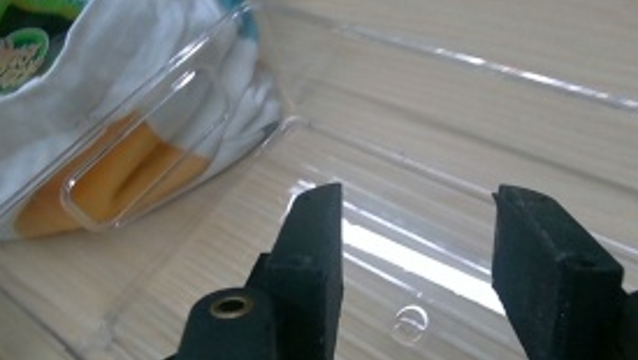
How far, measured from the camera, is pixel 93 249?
277mm

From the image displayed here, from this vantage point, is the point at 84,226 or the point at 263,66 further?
the point at 263,66

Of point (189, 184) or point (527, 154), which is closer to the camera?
point (527, 154)

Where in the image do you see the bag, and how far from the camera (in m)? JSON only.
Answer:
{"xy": [114, 29], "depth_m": 0.218}

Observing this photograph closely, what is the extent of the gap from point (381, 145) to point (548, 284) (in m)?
0.202

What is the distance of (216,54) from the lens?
261 millimetres

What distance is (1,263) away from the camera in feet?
0.945

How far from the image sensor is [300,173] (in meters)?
0.273

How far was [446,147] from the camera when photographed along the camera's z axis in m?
0.259

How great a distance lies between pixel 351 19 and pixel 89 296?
23.3cm

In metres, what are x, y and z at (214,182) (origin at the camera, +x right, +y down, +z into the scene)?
(-0.056, 0.001, 0.285)

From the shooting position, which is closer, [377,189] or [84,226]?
[377,189]

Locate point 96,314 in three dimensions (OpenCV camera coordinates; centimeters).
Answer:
(-10.5, 6.4, 25.1)

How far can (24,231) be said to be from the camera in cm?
27.4

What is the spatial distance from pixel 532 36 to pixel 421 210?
141mm

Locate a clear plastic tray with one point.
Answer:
(581,217)

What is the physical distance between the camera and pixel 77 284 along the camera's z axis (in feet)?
0.869

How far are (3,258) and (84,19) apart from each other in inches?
6.06

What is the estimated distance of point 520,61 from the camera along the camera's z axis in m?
0.283
